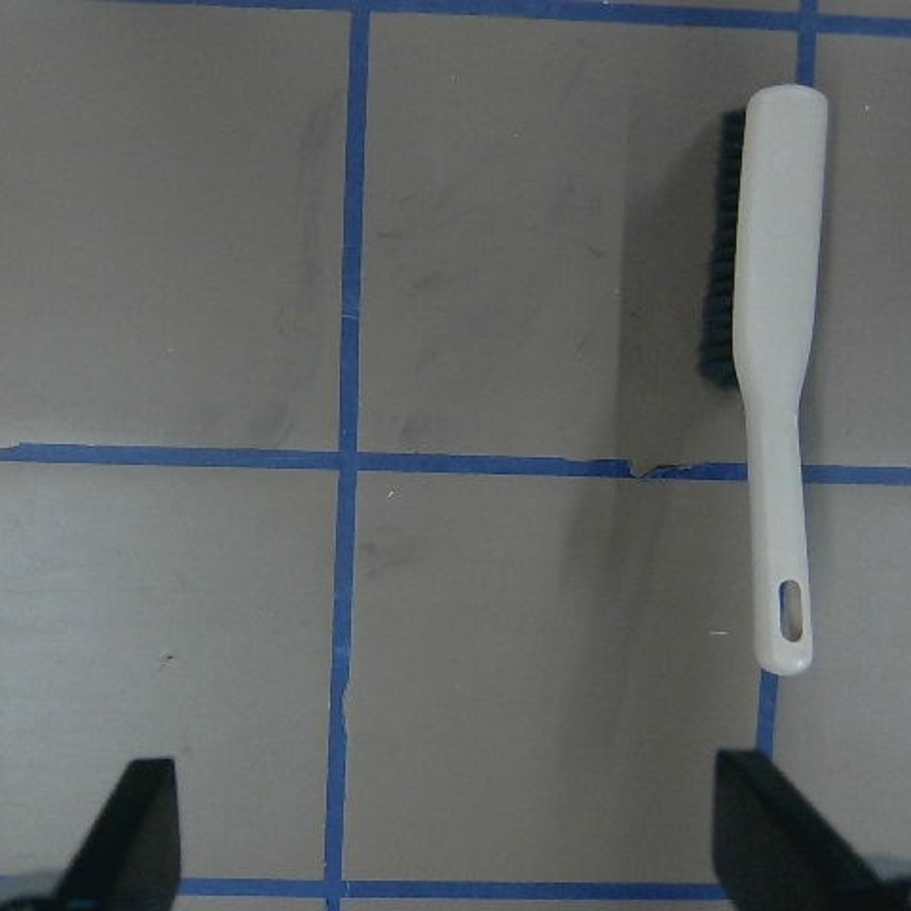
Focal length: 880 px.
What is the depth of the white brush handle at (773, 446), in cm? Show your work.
True size ≈ 27.3 cm
Opposite edges: (767, 668), (783, 86)
Apparent size = √((783 − 767)² + (668 − 86)²) = 582 px
Depth = focal length × true size / apparent size = 880 × 27.3 / 582 = 41.3 cm
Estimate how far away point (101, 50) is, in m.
0.452
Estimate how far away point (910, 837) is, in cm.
50.0
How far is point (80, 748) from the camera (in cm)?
47.9
